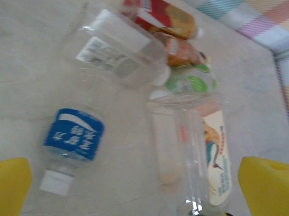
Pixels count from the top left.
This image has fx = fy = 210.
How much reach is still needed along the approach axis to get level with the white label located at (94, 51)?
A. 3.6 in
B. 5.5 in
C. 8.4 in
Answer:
C
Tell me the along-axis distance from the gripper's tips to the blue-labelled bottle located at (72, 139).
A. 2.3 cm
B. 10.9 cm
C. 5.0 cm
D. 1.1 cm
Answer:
B
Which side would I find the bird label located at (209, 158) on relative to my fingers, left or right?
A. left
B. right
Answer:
B
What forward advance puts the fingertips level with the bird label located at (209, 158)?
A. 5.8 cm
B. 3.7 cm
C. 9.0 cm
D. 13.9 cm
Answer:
A
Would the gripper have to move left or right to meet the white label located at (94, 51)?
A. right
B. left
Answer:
B
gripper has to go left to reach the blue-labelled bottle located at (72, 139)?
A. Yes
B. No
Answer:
A
